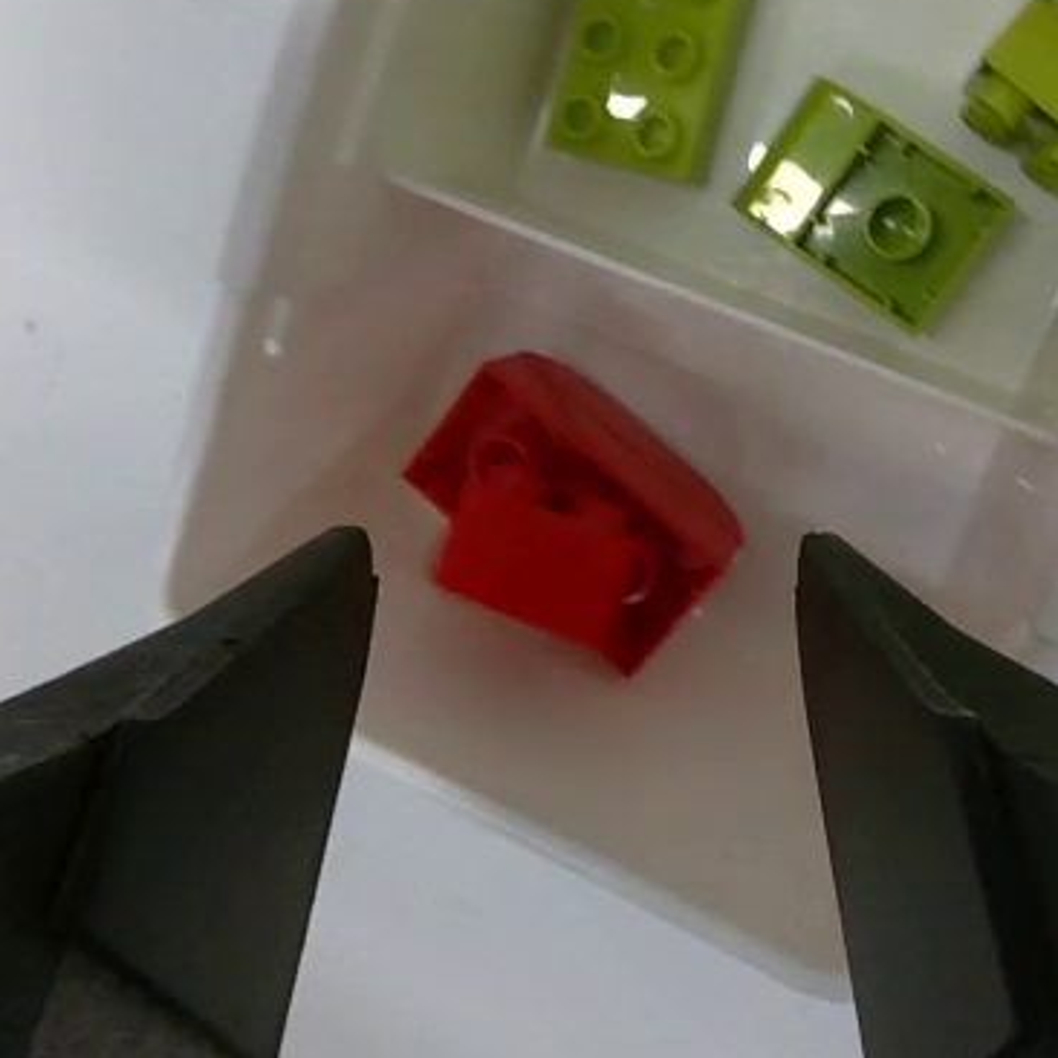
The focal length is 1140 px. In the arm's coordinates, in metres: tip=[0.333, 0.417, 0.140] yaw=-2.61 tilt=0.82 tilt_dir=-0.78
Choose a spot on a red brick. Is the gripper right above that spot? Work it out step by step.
Red brick: pixel (570, 513)
Going straight down, the gripper lands at: (735, 454)
Error right in the image ≈ -0.023 m
Error up in the image ≈ -0.006 m
Image right, in the arm's axes = (cos(yaw), sin(yaw)) = (cos(-2.61), sin(-2.61)) = (-0.862, -0.507)
Image up, in the arm's axes = (-sin(yaw), cos(yaw)) = (0.507, -0.862)
Move = error right × image right + error up × image up = -0.023 × (-0.862, -0.507) + (-0.006) × (0.507, -0.862) = (0.017, 0.017) m
Target = tip + move = (0.333, 0.417) + (0.017, 0.017) = (0.350, 0.434) m
Distance to move = √(0.017² + 0.017²) = 0.024 m
Lined up (within 0.02 m)? 0.024 ≥ 0.02, so no
